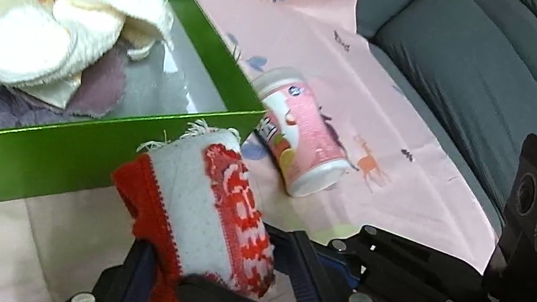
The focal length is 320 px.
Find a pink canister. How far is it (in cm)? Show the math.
Pixel: (300, 142)
Endpoints: (266, 145), (323, 117)
Span in the image = √((323 - 266)² + (145 - 117)²) = 64 px
Actual span ≈ 5.5 cm
Distance from the camera = focal length · actual span / span in the image = 320 · 5.5 / 64 = 27.5 cm
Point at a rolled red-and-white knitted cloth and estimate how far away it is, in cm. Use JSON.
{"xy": [201, 215], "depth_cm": 10.2}
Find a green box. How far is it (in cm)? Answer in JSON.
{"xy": [18, 158], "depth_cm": 13.8}
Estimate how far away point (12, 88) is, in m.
0.147
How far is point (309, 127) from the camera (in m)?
0.255
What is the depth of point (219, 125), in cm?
19.4
